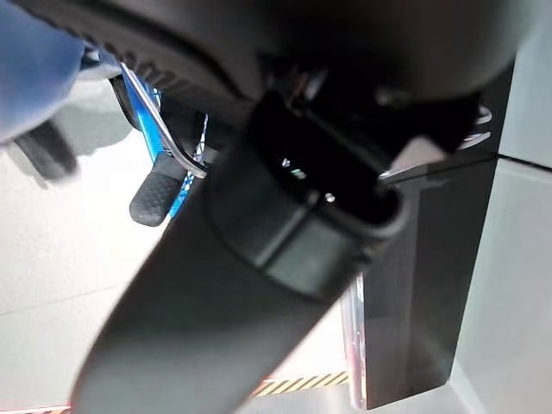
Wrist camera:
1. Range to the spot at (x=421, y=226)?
about 48.6 centimetres
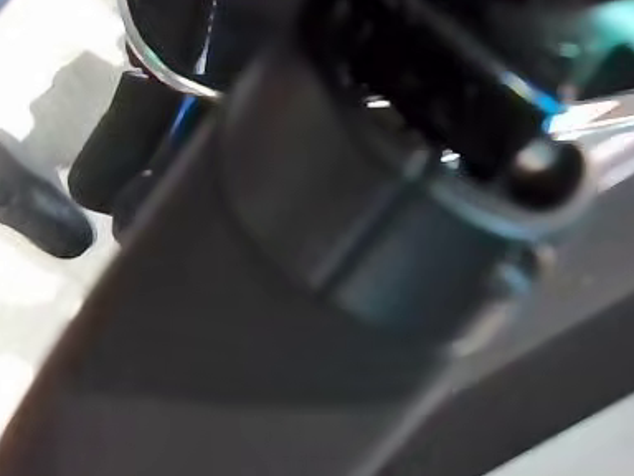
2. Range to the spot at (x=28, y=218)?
about 51.8 centimetres
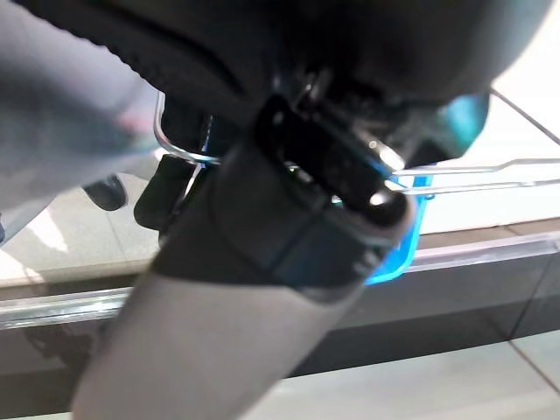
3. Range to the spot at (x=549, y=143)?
about 52.8 centimetres
